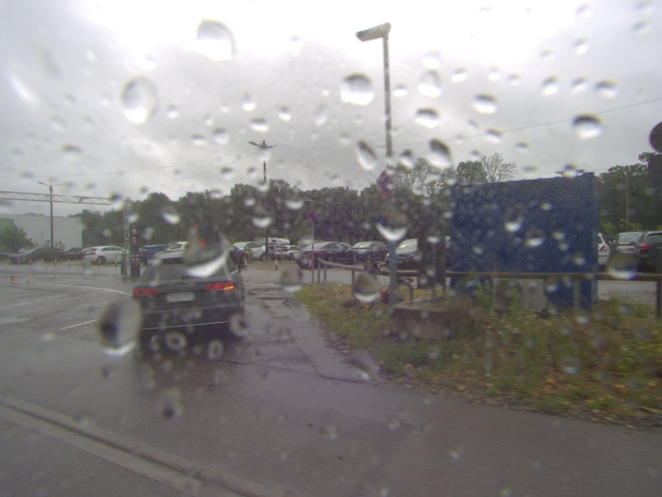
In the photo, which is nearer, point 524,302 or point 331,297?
point 524,302

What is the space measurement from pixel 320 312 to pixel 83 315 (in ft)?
17.6

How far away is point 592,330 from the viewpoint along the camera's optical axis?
546 centimetres

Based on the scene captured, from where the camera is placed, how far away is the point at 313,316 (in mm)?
9083

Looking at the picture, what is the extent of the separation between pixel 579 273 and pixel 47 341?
9.04 m

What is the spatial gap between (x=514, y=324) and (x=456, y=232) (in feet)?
10.2

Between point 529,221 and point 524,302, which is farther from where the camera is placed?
point 529,221

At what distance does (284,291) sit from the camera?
13.5m

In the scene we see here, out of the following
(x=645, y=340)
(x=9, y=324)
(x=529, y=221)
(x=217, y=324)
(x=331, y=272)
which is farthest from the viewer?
(x=331, y=272)

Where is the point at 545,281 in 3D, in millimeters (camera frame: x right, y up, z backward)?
(3588, -539, -7180)

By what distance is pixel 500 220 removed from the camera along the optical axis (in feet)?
26.1

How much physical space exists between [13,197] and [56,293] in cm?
470

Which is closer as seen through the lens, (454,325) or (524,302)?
(454,325)

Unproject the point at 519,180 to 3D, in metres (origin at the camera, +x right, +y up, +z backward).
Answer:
(3.38, 1.17, -7.72)

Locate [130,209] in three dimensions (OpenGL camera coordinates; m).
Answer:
(-9.41, 1.74, -20.26)

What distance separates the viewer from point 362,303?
8593mm

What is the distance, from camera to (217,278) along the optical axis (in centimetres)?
646

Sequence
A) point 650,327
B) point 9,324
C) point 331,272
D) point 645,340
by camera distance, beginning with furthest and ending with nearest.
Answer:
point 331,272 → point 9,324 → point 650,327 → point 645,340

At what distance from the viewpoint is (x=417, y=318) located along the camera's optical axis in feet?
19.3

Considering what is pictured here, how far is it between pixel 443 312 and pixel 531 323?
4.21 ft

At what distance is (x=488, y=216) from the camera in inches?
318

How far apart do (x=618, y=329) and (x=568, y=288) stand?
199cm

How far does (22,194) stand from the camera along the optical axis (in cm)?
1648
